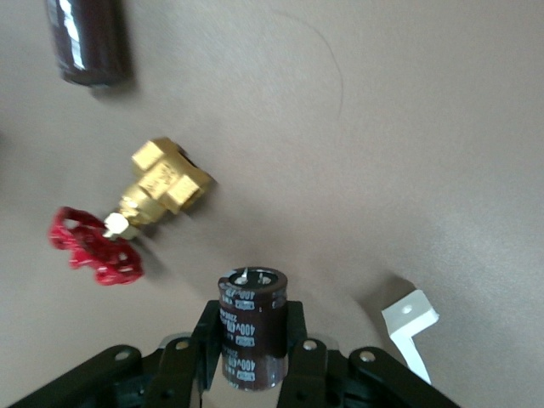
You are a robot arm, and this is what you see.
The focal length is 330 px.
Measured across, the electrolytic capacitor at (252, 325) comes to 0.027 metres.
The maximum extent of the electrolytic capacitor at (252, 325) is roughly 0.051 metres.
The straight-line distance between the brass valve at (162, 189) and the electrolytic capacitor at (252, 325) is 0.081 metres.
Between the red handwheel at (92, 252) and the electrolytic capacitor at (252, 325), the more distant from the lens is the red handwheel.
